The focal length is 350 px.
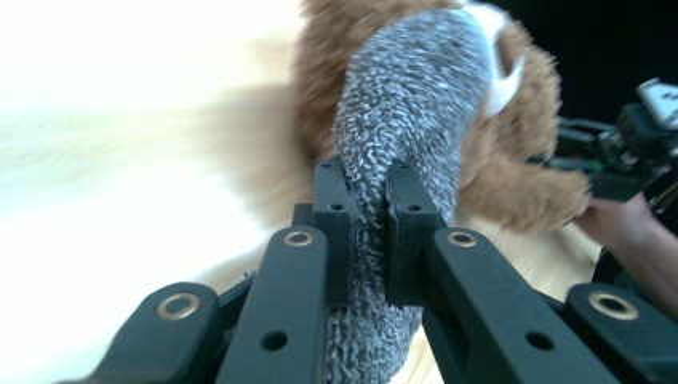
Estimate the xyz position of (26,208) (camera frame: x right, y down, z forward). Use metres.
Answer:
(-0.117, 0.006, 0.128)

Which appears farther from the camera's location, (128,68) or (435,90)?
(128,68)

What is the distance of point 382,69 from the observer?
12.2 centimetres

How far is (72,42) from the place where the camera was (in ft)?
0.564

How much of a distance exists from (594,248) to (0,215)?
1.868ft

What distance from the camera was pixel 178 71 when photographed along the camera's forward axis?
0.202 m

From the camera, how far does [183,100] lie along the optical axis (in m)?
0.194

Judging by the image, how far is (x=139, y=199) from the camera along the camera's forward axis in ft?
0.505

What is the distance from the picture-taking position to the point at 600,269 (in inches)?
16.51

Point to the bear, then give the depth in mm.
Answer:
[512,151], 270 mm

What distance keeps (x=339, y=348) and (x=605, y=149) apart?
337 mm

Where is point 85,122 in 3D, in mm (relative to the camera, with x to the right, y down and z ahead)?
(-115, -32, 156)

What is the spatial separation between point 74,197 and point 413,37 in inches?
5.86

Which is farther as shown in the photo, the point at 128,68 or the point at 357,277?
the point at 128,68

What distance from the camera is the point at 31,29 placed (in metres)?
0.163

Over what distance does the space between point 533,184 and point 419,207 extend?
0.733ft

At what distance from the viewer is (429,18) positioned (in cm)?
14.1

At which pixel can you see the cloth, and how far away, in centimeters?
(400, 120), 11.4 centimeters

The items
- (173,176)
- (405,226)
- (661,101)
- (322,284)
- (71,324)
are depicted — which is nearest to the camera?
(322,284)
